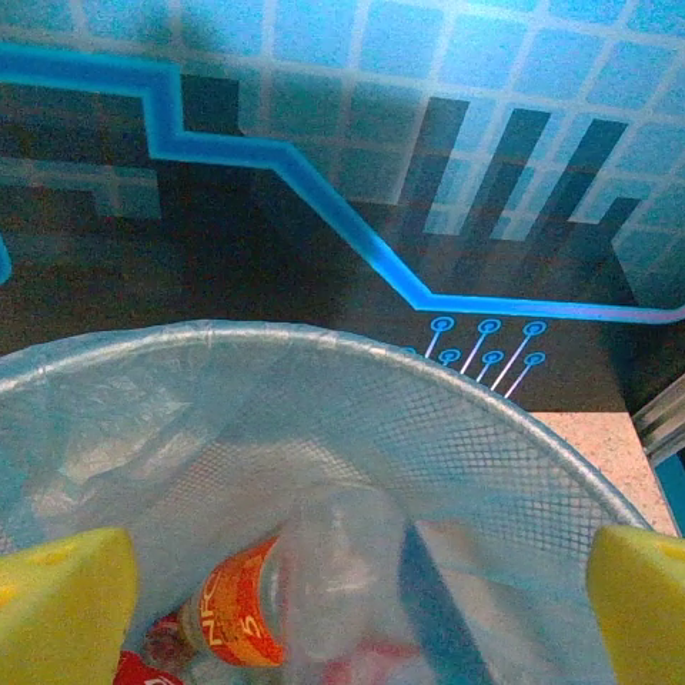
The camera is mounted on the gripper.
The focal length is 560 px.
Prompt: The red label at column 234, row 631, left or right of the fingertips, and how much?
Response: Left: 5.6 centimetres

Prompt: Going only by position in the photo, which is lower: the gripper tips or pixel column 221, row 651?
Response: Pixel column 221, row 651

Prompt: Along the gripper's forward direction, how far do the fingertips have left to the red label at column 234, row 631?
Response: 10.1 centimetres

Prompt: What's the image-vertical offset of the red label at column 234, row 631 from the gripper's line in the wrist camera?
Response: Down: 15.5 centimetres

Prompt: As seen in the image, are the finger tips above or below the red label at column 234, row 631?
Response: Above

